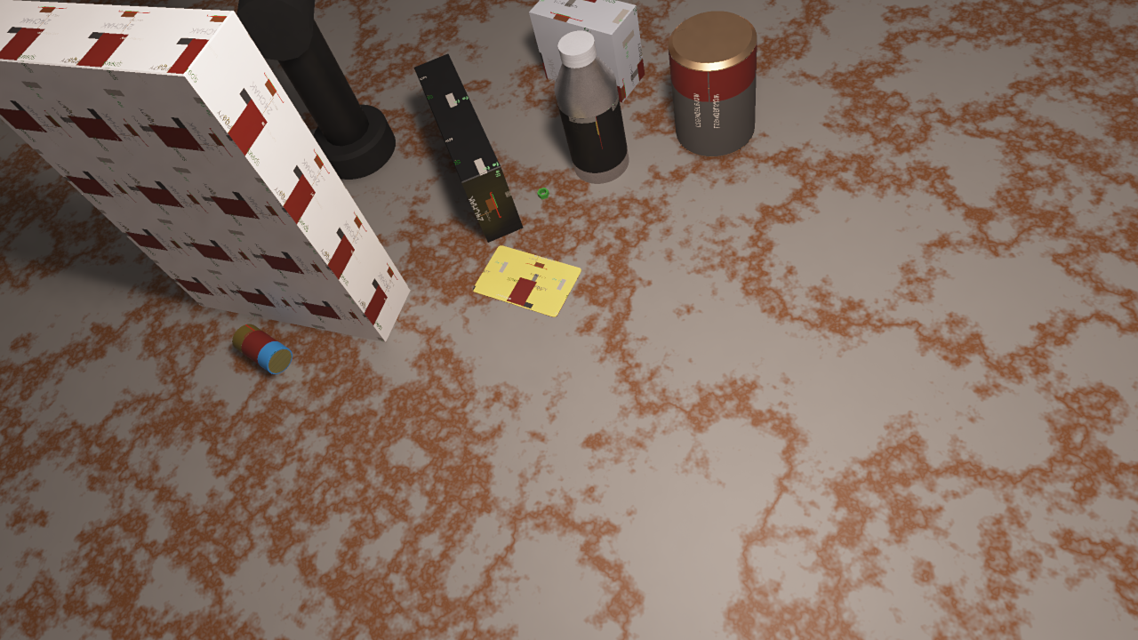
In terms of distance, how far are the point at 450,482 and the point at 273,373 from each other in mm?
199

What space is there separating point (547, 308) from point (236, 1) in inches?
26.76

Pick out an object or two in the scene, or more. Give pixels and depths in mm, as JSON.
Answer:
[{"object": "bottle", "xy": [590, 110], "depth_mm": 659}, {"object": "box", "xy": [196, 159], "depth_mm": 510}]

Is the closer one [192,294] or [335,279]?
[335,279]

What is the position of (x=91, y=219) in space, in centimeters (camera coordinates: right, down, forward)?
(-51.9, -11.0, 84.3)

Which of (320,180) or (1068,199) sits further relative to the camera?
(1068,199)

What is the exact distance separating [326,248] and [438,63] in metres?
0.255

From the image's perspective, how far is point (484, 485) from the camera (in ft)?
1.953

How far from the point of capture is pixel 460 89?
715mm

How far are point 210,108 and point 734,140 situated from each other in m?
0.443

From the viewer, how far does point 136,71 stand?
445 millimetres

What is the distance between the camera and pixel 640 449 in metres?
0.588

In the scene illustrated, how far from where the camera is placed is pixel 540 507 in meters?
0.578

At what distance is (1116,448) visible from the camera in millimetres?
526

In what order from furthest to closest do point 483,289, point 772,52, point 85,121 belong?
point 772,52 > point 483,289 > point 85,121

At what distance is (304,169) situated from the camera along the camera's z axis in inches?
21.39

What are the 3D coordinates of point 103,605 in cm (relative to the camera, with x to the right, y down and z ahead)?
(-36.0, 22.1, 60.0)

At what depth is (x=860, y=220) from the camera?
2.166 feet
